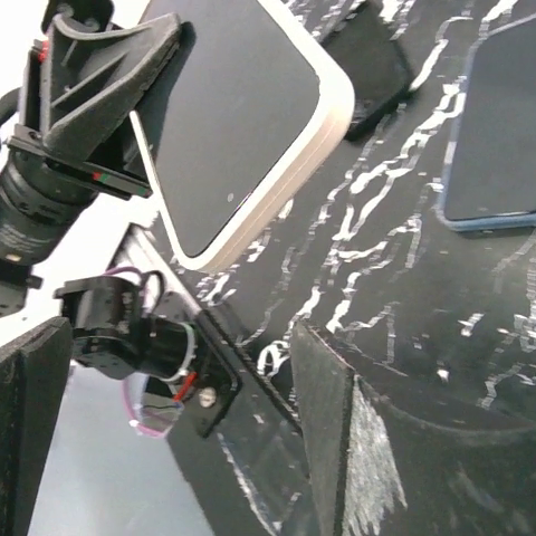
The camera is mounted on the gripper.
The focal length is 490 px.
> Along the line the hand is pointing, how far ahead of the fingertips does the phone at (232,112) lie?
2.1 inches
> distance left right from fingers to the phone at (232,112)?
0.7 inches to the right
